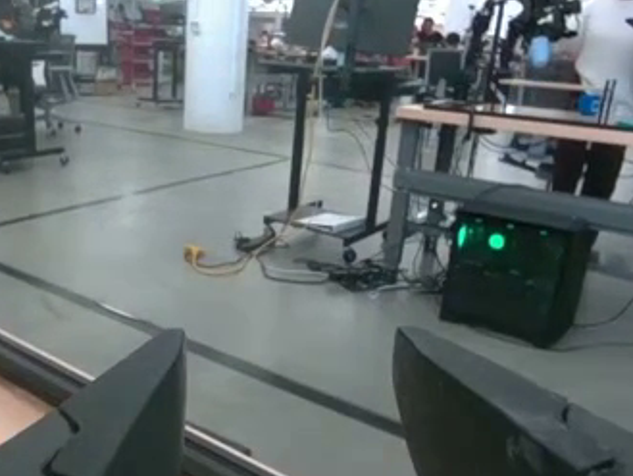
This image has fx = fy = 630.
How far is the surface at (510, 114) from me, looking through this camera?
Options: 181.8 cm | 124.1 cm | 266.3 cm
266.3 cm
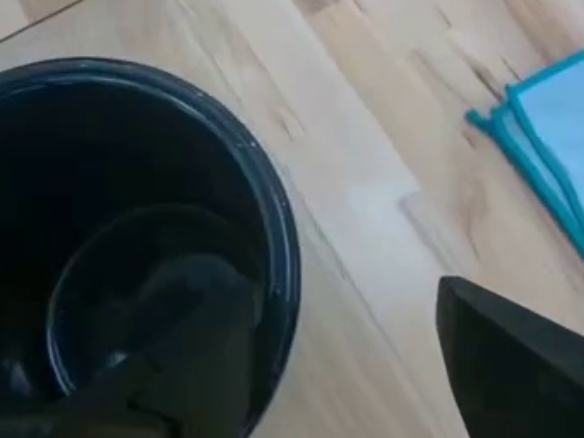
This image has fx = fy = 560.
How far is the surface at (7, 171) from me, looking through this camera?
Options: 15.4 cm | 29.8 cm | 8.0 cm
15.4 cm
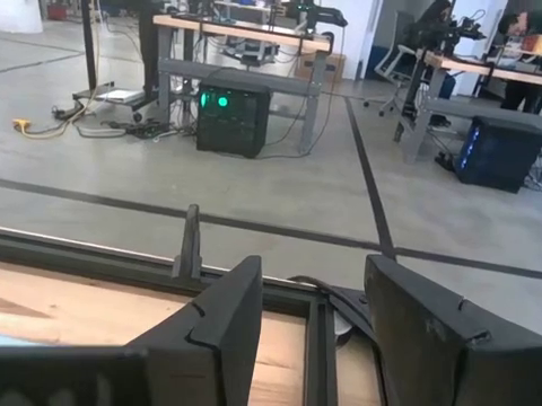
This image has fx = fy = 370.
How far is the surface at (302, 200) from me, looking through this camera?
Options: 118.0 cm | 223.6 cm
223.6 cm
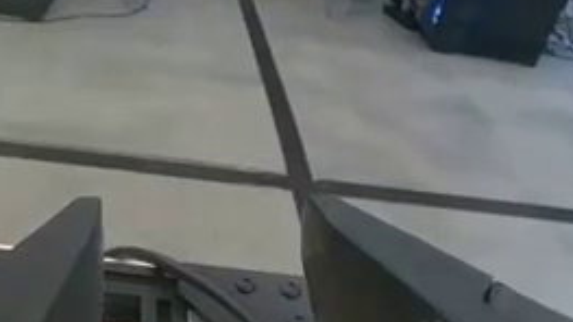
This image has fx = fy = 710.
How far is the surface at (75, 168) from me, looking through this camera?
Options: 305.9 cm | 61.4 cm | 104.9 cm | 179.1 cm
179.1 cm
